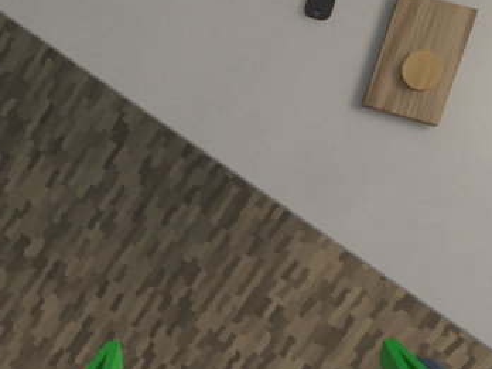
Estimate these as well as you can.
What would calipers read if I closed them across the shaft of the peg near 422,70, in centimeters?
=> 2.9 centimetres
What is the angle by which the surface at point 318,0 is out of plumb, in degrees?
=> 90 deg
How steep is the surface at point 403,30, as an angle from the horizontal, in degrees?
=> 0 deg
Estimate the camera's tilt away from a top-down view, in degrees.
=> 3 deg
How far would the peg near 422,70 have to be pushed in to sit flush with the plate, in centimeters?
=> 0.6 centimetres
